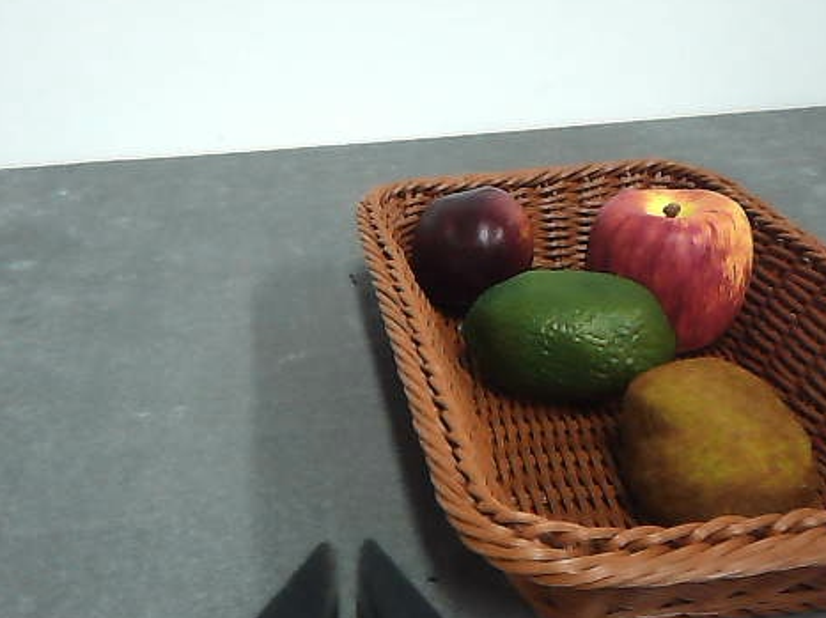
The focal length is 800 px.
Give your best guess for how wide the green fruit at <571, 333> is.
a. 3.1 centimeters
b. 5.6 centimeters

b

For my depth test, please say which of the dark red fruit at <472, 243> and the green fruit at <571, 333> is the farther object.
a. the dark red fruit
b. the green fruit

a

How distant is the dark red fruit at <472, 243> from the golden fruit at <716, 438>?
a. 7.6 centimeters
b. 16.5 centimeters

b

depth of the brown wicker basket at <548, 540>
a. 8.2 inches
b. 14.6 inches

a

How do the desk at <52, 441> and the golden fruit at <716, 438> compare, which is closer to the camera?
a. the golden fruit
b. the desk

a

